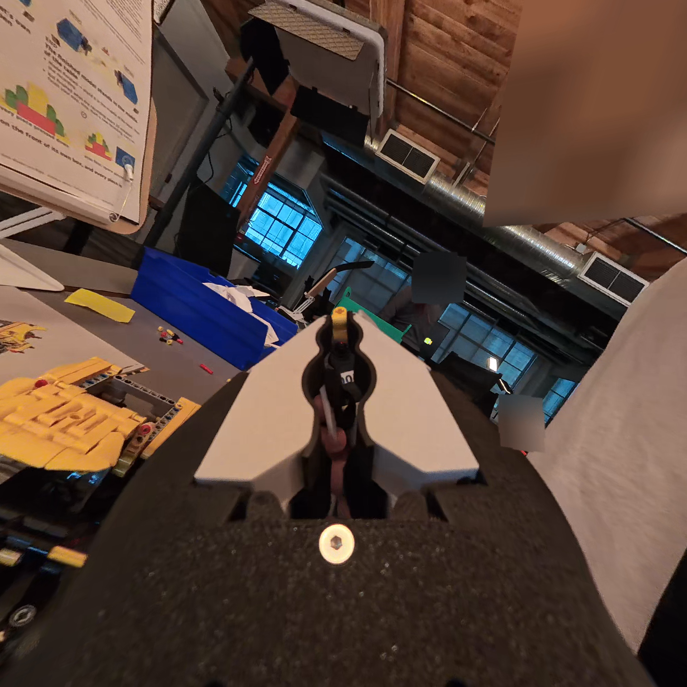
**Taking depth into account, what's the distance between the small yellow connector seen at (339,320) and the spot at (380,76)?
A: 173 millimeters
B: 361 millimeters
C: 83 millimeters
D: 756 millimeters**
D: 756 millimeters

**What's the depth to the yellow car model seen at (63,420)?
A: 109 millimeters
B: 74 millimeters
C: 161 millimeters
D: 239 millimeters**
C: 161 millimeters

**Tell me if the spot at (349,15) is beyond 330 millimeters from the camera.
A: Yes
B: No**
A: Yes

